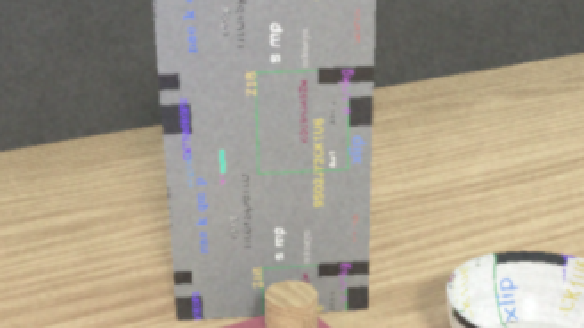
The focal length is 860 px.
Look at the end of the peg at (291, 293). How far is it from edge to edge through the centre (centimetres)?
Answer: 2.1cm
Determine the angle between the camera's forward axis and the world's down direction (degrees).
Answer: 69°
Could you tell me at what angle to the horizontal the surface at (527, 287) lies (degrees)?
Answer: 68°
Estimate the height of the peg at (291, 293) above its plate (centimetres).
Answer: 2.0cm
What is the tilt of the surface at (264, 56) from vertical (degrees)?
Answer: 0°
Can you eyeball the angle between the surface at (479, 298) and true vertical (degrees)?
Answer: 24°
